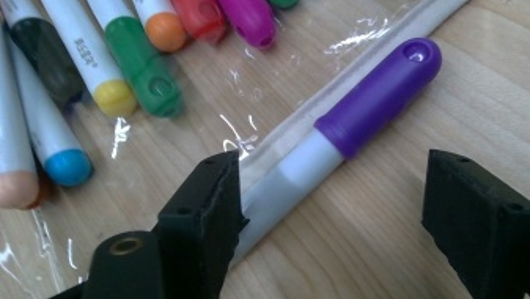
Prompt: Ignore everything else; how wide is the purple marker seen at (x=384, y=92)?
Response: 1.5 centimeters, roughly.

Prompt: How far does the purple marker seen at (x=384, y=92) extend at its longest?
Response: Around 8.3 centimeters, longest side.

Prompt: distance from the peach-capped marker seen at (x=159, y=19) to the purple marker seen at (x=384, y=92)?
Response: Around 9.3 centimeters.

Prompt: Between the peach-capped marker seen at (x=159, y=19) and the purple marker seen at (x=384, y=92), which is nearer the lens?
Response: That's the purple marker.

